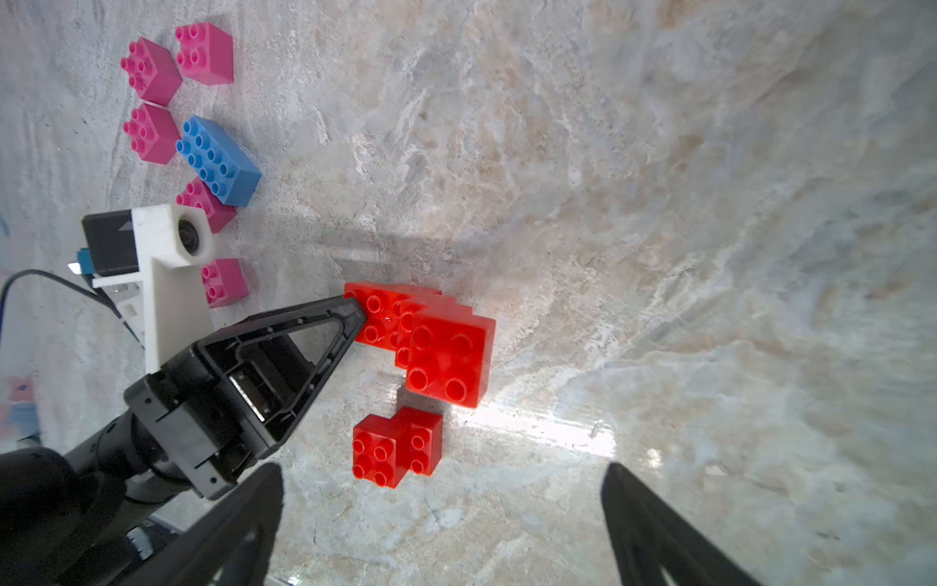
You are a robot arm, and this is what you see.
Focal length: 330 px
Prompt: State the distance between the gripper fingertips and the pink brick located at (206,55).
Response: 12.4 in

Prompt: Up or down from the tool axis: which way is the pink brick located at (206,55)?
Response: up

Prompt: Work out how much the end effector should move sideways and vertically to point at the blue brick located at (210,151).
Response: left: 7.2 in, then up: 2.6 in

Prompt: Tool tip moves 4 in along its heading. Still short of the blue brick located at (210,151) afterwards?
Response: yes

